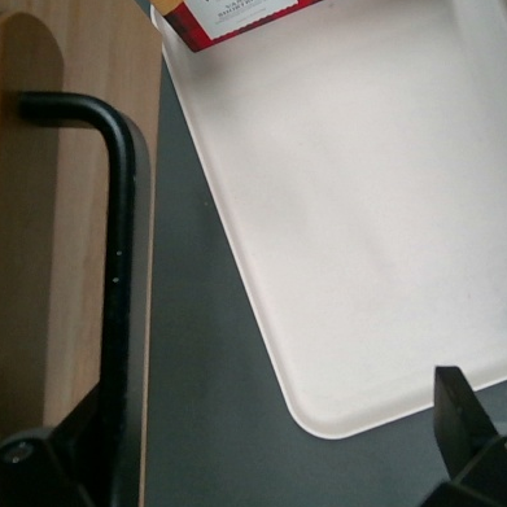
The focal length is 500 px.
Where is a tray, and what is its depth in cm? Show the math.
Position in the image: (418, 226)
Endpoints: (329, 0), (478, 387)
Apparent size = √((478 − 329)² + (387 − 0)²) = 415 px
Real size ≈ 31.7 cm
Distance from the camera = focal length × real size ÷ apparent size = 500 × 31.7 ÷ 415 = 38.2 cm
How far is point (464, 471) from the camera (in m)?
0.09
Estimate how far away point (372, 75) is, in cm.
38.8
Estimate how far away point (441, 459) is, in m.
0.37
